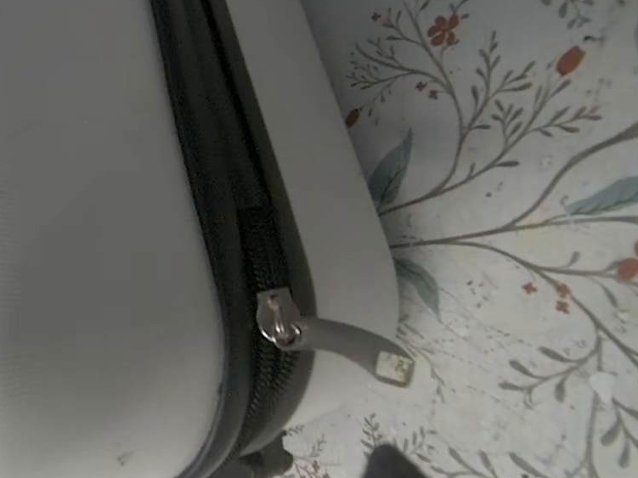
<question>distance camera point (x=19, y=379)
Measure in m. Tell me briefly.</question>
<answer>The camera is 0.119 metres from point (x=19, y=379).</answer>
<question>Find the distance between point (x=242, y=166) and the camera. Measure in m. Tell me briefly.</question>
<answer>Estimated at 0.176 metres.</answer>
<question>Give the depth of point (x=104, y=91) relative to the camera. Measure in m. Tell me briefly.</question>
<answer>Somewhere near 0.144 metres.</answer>
<question>Farther one, point (x=2, y=21) or point (x=477, y=432)? Tell me briefly.</question>
<answer>I think point (x=477, y=432).</answer>
<question>is point (x=634, y=358) closer than 0.35 metres to the camera
Yes or no?</question>
<answer>yes</answer>
